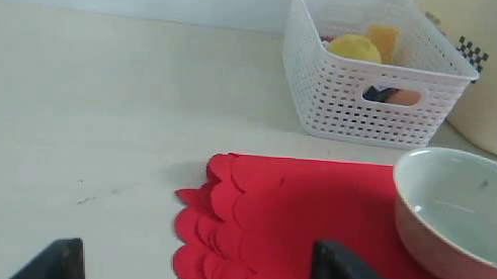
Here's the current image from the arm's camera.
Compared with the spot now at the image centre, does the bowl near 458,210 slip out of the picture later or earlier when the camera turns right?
later
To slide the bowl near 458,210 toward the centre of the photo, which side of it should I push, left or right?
right
